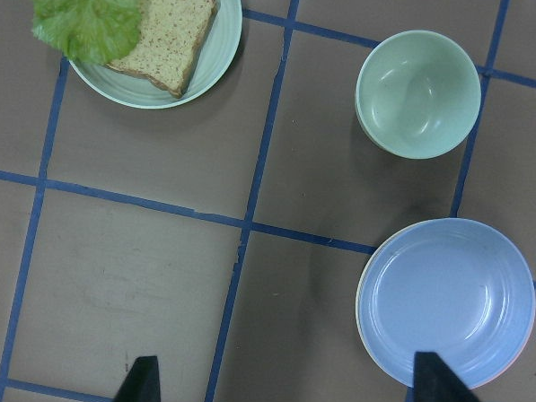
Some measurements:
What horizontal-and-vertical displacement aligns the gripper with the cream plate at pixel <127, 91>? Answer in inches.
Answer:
6.0 in left and 6.4 in up.
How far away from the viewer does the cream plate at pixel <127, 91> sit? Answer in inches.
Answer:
18.5 in.
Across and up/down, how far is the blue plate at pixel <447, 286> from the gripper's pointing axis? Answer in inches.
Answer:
8.8 in right and 2.6 in down.
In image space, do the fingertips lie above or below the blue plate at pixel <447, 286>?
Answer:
Below.
